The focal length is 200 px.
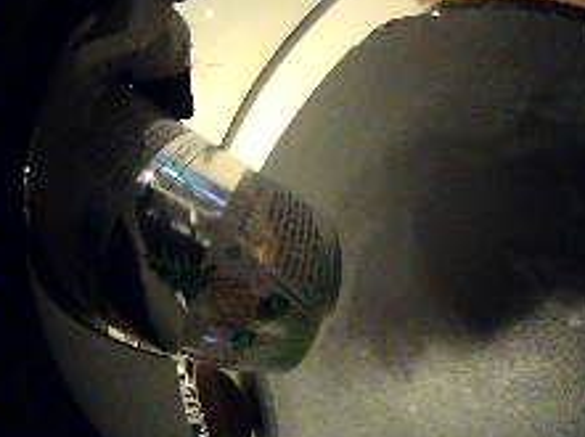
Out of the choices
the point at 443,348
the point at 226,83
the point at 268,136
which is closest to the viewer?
the point at 443,348

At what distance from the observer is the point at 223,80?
0.538 meters

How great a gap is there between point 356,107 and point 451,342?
289mm

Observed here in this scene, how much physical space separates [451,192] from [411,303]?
72 mm

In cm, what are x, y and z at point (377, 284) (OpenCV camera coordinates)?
(5.5, 4.7, 12.7)

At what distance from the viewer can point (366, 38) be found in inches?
15.44

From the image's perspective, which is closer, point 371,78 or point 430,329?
point 430,329

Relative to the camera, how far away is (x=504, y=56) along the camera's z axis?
0.067m

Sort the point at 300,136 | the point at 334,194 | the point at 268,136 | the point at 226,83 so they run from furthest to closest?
the point at 268,136
the point at 226,83
the point at 300,136
the point at 334,194

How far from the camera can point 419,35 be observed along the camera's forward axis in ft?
0.608

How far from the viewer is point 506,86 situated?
0.216ft

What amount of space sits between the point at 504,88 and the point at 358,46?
1.599 feet

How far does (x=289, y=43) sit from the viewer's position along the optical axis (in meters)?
0.469

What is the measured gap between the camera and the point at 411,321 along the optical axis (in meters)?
0.095

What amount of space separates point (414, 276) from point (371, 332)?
0.164 feet

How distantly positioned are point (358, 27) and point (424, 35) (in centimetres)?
35.1

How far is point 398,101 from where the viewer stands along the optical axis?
172 millimetres

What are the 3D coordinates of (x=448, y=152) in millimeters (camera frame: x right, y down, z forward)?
(99, -46, 102)

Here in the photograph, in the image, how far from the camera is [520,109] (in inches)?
2.24

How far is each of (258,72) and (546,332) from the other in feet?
2.317

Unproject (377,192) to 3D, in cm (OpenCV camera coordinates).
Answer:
(6.8, -2.2, 15.6)
